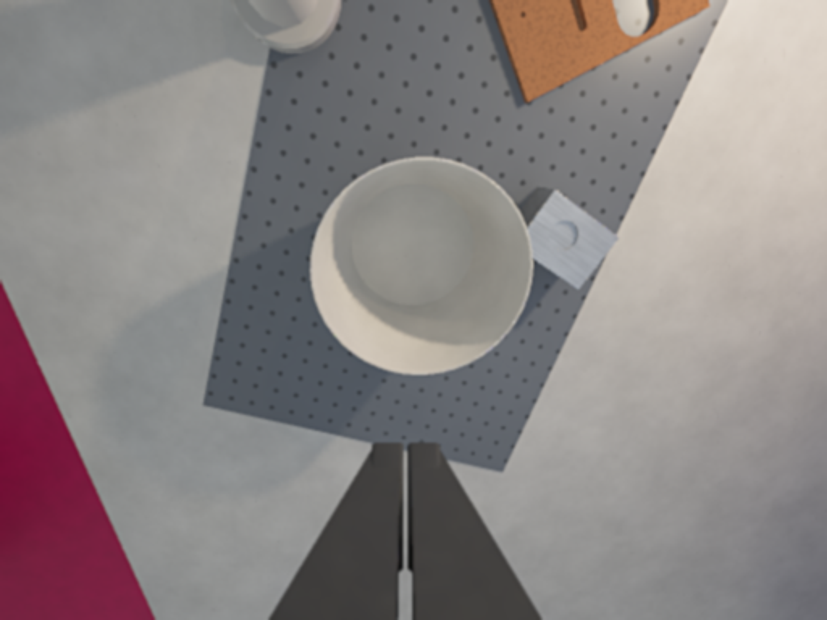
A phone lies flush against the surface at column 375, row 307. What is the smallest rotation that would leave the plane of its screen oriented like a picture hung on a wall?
~15 deg
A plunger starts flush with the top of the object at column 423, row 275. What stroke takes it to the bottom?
~11 centimeters
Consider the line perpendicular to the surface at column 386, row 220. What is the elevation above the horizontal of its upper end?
~90 deg
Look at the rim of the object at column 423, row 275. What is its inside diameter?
~17 centimeters
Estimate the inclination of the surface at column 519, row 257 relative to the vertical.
~7 deg
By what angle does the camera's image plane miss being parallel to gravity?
~70 deg
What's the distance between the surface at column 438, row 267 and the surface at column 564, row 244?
~13 centimeters
